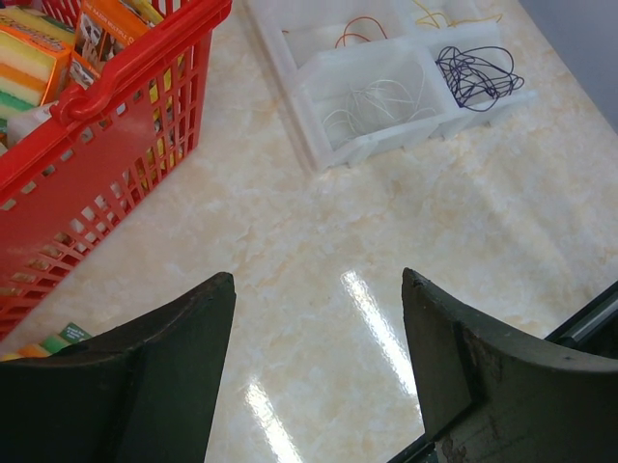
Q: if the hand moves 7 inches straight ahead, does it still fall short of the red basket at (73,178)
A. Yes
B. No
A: B
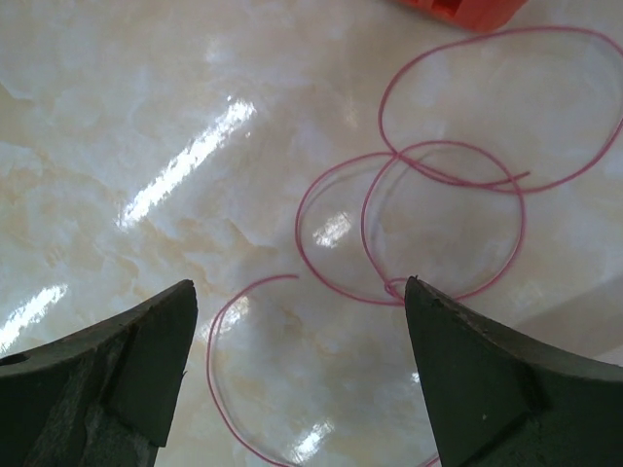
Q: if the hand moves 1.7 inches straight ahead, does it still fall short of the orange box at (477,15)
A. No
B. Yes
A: B
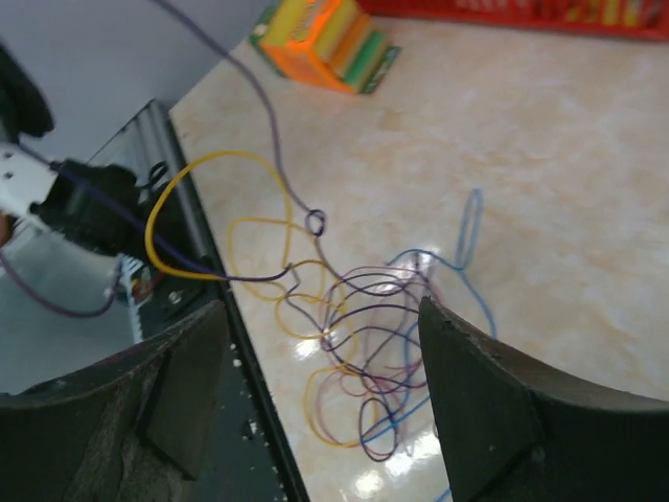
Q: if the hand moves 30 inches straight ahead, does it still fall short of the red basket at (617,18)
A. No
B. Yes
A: A
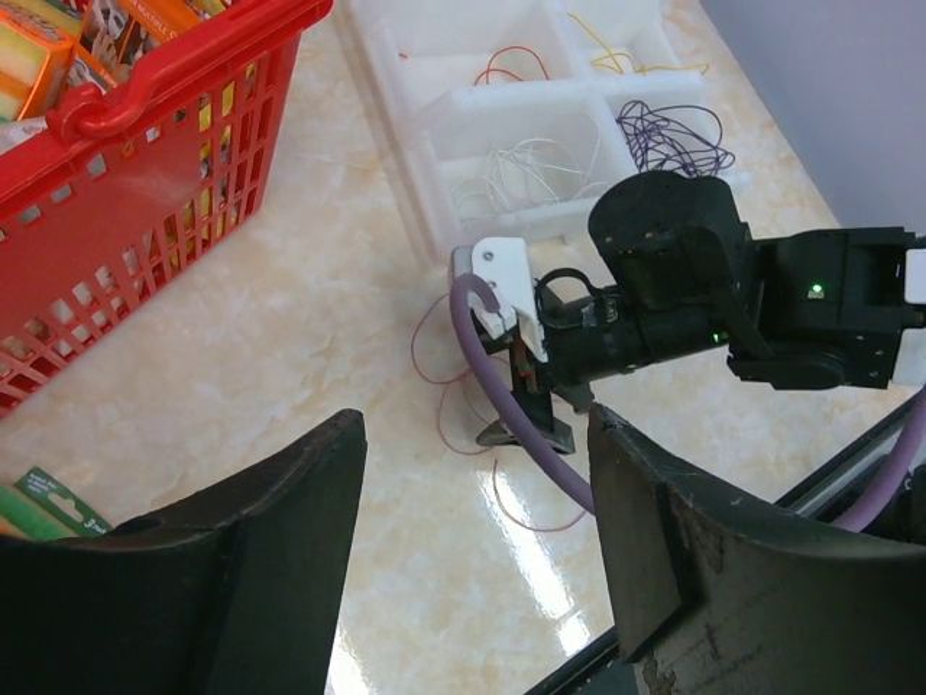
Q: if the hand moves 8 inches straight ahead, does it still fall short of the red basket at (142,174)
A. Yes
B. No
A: B
